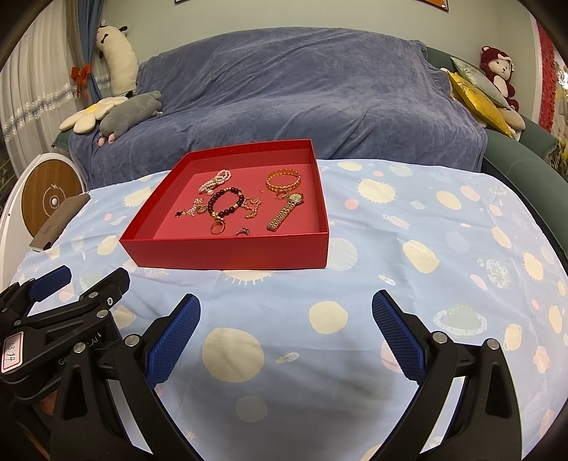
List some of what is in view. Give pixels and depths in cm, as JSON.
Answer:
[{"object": "gold watch", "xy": [285, 211], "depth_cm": 28.8}]

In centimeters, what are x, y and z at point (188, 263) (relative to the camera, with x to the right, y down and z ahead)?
(-10.5, 3.7, 22.4)

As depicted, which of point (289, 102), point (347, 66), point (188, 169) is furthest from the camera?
point (347, 66)

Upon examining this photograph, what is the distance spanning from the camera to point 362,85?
0.921 m

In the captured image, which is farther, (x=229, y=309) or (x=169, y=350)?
(x=229, y=309)

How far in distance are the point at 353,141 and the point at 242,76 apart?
2.389ft

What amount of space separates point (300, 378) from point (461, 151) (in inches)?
42.60

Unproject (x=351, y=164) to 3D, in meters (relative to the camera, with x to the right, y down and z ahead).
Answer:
(0.131, -0.129, 0.398)

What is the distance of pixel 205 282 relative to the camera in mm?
215

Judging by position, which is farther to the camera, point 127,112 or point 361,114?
point 127,112

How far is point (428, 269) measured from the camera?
7.95 inches

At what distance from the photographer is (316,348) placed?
0.163 meters

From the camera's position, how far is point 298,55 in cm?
92.4

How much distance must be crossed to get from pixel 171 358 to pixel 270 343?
0.386ft

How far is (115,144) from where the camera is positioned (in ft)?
2.669

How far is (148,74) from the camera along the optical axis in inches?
41.40

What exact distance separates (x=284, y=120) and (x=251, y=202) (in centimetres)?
57.1

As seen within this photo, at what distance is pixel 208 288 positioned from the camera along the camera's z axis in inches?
8.28
